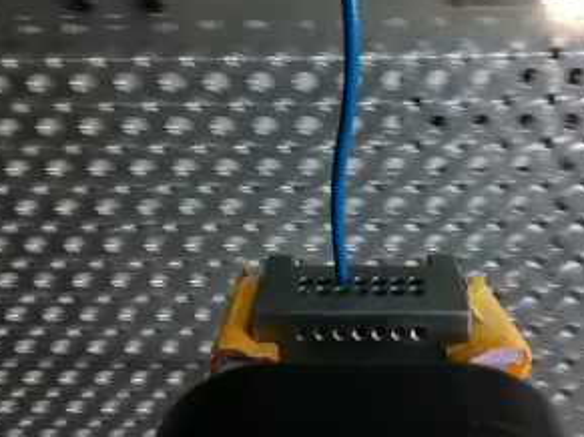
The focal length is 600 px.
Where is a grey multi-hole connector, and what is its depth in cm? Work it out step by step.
Position in the image: (386, 319)
Opposite edges: (253, 310), (468, 308)
Size in pixels = sqrt((468 - 253)^2 + (310 - 308)^2) = 215 px
Real size: about 4.1 cm
Depth = focal length * real size / size in pixels = 600 * 4.1 / 215 = 11.4 cm
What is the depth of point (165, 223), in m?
0.30
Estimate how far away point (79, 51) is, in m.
0.27
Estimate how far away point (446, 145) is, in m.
0.28
